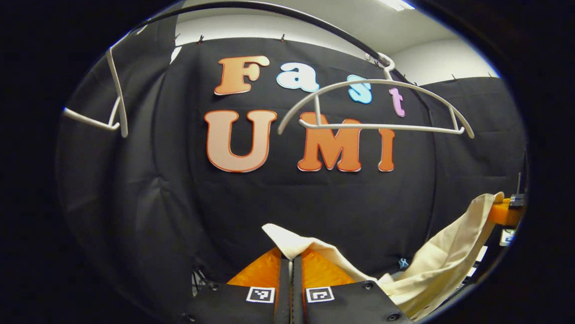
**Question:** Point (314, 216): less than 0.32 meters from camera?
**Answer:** No

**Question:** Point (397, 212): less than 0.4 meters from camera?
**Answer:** No

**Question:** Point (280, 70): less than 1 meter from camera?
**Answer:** Yes

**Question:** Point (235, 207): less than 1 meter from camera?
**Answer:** Yes

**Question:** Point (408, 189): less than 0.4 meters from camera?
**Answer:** No

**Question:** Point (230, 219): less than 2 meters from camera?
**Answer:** Yes

